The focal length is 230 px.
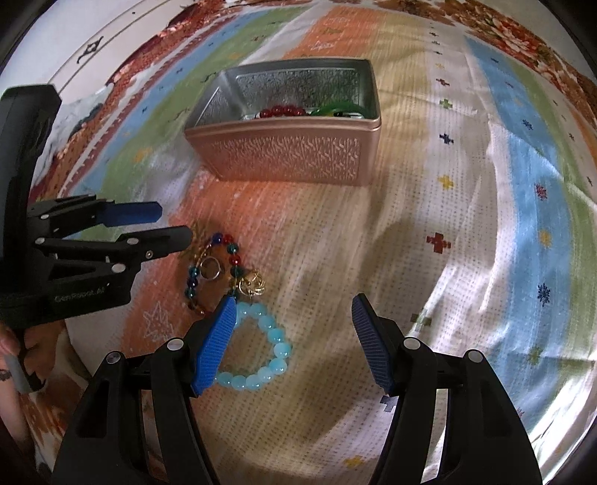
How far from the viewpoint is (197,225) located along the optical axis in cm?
19.2

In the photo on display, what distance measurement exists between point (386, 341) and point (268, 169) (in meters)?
0.149

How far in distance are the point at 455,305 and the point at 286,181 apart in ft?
0.550

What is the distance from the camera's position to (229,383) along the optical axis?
14.0 centimetres

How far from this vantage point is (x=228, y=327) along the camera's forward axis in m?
0.103

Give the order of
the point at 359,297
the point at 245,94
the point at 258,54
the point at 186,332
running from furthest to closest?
the point at 258,54 → the point at 245,94 → the point at 186,332 → the point at 359,297

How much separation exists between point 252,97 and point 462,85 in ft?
0.909

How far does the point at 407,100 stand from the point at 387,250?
17.6 cm

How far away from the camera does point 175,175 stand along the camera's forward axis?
8.46 inches

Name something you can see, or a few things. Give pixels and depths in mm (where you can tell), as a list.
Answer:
- multicolour bead bracelet (209, 272)
- gold ornament (253, 285): 165 mm
- pale blue bead bracelet (267, 354)

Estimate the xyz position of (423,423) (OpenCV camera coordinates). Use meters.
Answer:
(0.033, 0.047, 0.039)

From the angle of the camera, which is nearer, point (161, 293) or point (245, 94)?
point (161, 293)

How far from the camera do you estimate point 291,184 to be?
18.9 centimetres

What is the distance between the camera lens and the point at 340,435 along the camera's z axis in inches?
4.38

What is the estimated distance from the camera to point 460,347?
12.2cm

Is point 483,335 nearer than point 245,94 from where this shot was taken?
Yes

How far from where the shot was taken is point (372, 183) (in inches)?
6.97

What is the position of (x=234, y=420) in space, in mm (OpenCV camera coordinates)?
(-47, 132, 130)
